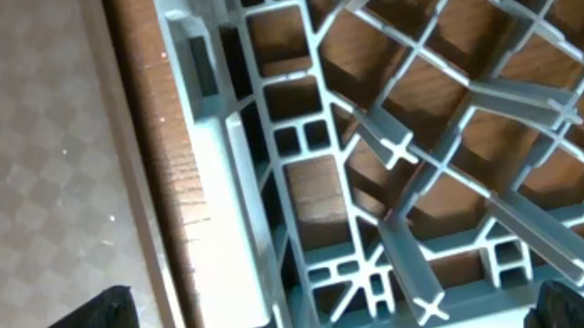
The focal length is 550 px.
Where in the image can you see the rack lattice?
[499,120]

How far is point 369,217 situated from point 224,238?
10.2 cm

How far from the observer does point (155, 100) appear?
25.4cm

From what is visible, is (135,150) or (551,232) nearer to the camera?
(551,232)

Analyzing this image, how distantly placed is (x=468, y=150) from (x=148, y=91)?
153 millimetres

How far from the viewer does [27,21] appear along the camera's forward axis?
24.7cm

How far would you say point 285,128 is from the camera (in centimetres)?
24.3

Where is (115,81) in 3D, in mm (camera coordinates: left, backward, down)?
(80, -251, -38)

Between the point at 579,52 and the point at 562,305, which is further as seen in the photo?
the point at 579,52

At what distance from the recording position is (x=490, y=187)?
0.860 feet

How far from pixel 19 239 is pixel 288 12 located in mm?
166

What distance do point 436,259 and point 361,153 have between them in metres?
0.065

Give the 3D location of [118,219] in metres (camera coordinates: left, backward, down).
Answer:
(0.081, -0.265, 0.026)

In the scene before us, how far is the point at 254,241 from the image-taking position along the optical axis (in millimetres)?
173

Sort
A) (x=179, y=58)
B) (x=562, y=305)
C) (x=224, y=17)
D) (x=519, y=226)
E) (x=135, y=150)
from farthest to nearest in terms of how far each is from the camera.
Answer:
1. (x=135, y=150)
2. (x=519, y=226)
3. (x=224, y=17)
4. (x=179, y=58)
5. (x=562, y=305)

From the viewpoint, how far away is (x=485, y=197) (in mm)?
247

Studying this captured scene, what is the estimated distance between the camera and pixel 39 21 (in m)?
0.247

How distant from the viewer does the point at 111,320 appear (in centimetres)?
8.8
